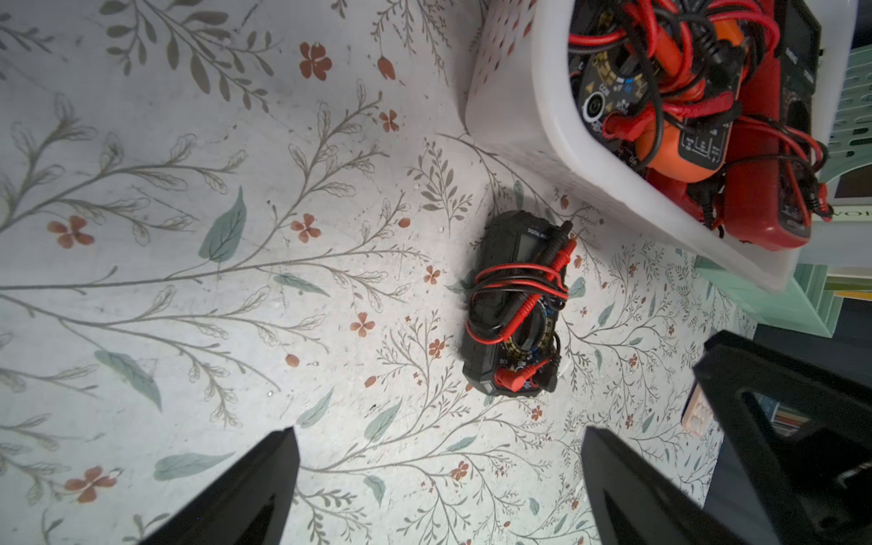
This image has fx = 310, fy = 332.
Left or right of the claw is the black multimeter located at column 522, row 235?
Right.

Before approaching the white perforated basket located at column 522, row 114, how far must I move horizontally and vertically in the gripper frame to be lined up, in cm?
3.7 centimetres to the right, 8.6 centimetres up.

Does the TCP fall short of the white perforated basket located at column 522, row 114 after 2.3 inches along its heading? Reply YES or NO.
YES.

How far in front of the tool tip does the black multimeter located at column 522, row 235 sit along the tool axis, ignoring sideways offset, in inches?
Around 5.3 inches.

